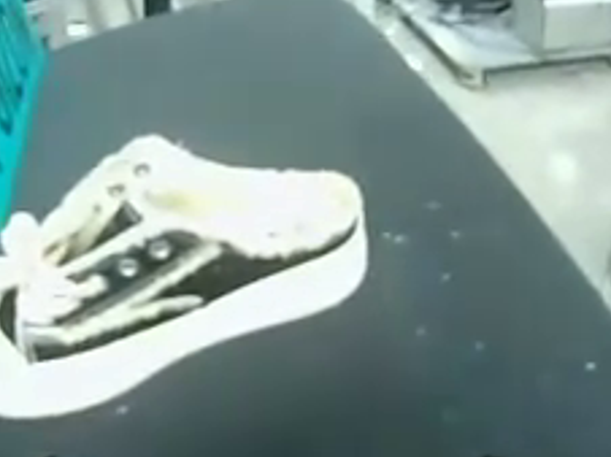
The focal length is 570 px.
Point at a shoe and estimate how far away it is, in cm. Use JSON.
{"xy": [174, 252], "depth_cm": 27.3}
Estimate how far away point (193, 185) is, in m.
0.311
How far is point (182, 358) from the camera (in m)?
0.331
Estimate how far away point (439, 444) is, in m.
0.265
